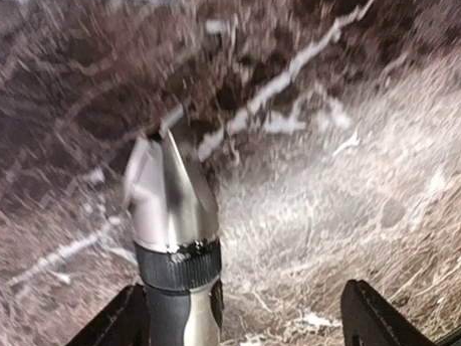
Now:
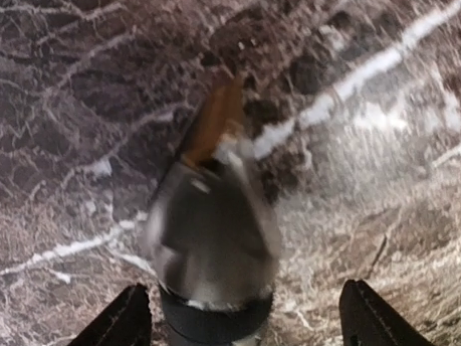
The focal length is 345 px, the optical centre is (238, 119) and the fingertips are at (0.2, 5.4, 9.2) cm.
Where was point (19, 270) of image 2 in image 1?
[26, 277]
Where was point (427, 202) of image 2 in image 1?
[336, 185]
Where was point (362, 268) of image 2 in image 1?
[297, 246]
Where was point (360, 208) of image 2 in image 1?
[282, 193]
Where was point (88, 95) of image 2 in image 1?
[88, 123]
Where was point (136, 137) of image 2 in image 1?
[120, 150]
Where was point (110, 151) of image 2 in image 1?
[102, 161]
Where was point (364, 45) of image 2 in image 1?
[263, 75]
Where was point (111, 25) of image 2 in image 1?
[102, 75]
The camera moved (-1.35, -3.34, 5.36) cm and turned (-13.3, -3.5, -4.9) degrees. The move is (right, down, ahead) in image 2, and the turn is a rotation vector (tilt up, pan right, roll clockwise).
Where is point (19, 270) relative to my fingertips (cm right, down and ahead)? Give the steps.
In image 1: (26, 277)
Lens distortion: large, but it has little effect on this depth
With the camera's turn undone = (26, 277) rotated by (13.3, 3.5, 4.9) degrees = (59, 169)
Shift in y = 169 - 270 = -101 px
Pixels from centre = 169 - 119 = 50 px
Depth = (focal length * move down - pixels from centre * move ahead) / shift = (345 * (-3.34) - 50 * 5.36) / (-101) = (-1152.3 - 268) / (-101) = -1420.3 / (-101) = 14.1 cm
Right of the camera ≈ -11.3 cm
Down from the camera ≈ 7.8 cm
Offset = (right, down, depth) - fingertips = (-11.3, 7.8, 14.1) - (0.2, 5.4, 9.2) = (-11.5, 2.4, 4.9) cm
Between the fingers? no
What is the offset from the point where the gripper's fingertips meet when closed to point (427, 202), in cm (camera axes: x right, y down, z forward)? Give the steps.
In image 1: (336, 185)
Lens distortion: too large to triangulate
Depth by eye ≈ 11.7 cm
Right of the camera ≈ 7.3 cm
Down from the camera ≈ 3.2 cm
Offset = (right, down, depth) - fingertips = (7.3, 3.2, 11.7) - (0.2, 5.4, 9.2) = (7.1, -2.2, 2.5) cm
Between the fingers? no
